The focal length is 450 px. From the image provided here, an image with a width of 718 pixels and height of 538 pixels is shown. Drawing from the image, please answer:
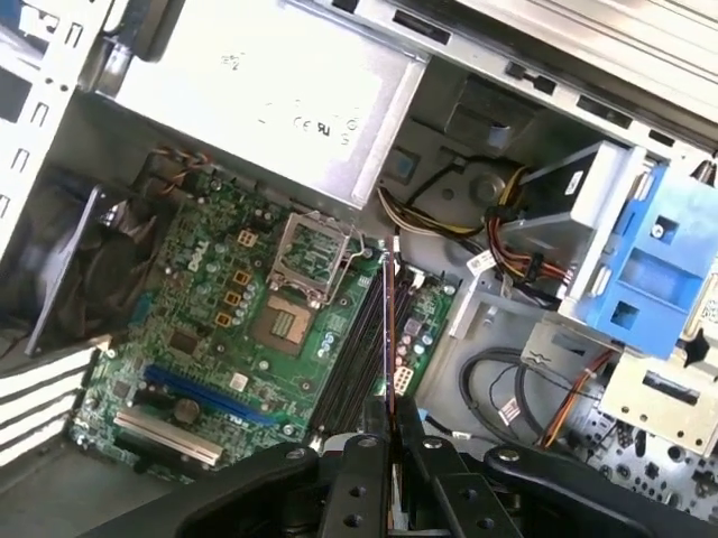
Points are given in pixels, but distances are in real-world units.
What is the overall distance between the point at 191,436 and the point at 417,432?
11.41 inches

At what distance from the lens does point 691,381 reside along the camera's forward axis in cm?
21.5

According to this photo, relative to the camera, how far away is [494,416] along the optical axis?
1.238 feet

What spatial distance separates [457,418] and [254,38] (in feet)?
1.047

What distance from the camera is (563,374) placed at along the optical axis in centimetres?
31.9

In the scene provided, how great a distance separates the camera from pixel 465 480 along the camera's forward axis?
0.302ft

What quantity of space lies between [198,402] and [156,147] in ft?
0.662

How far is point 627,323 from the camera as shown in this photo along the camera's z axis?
0.207m

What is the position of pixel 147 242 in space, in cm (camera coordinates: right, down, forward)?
(-13.9, -2.1, 28.8)

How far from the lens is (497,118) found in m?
0.212

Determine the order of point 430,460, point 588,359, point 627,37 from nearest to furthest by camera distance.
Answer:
point 430,460
point 627,37
point 588,359

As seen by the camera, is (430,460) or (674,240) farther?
(674,240)

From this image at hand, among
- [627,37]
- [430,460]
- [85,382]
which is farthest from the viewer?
[85,382]

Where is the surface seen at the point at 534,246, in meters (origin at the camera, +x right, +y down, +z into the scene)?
(0.125, -0.020, 0.317)

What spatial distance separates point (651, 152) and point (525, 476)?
0.591ft

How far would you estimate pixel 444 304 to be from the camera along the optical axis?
36.0cm

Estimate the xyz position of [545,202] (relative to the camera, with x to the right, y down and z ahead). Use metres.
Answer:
(0.107, -0.041, 0.254)

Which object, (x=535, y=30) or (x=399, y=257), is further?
(x=399, y=257)

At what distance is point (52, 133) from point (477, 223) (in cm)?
29.1

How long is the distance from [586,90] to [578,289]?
0.303ft

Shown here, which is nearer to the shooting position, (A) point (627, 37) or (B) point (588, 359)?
(A) point (627, 37)

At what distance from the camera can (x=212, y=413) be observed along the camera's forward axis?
36.2cm

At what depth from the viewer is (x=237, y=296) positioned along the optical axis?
1.149 feet
